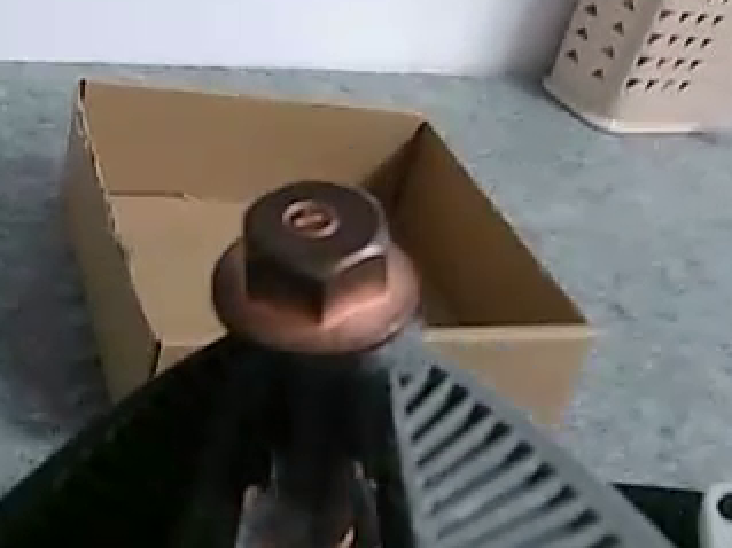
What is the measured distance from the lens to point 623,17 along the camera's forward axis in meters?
0.648

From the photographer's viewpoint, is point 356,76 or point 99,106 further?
point 356,76

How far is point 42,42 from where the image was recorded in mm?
508

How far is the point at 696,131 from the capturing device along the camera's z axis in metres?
0.712

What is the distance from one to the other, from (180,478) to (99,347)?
25.4 centimetres

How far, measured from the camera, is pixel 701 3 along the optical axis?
0.645 meters

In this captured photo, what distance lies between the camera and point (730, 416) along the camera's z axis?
43.3 centimetres

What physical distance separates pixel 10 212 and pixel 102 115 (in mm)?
51

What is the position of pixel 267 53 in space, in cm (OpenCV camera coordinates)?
(-5.7, -12.7, 58.7)

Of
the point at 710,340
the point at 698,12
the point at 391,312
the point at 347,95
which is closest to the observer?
the point at 391,312

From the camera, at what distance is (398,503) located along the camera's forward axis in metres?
0.099

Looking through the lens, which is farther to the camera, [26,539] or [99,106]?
[99,106]

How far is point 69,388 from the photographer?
33.1 cm

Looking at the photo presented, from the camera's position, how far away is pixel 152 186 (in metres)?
0.431

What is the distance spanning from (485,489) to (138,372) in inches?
8.54

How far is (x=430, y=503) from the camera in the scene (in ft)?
0.317

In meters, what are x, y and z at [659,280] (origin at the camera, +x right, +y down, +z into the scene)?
(0.144, 0.003, 0.513)

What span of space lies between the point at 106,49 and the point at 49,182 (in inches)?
5.18

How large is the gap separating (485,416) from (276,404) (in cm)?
2.5

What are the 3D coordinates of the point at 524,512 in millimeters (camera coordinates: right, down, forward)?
(14, 21, 95)

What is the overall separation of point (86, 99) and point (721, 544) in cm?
31.6

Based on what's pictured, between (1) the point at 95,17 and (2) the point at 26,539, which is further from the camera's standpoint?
(1) the point at 95,17

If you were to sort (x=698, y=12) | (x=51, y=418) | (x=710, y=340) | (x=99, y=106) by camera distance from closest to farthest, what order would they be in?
(x=51, y=418)
(x=99, y=106)
(x=710, y=340)
(x=698, y=12)
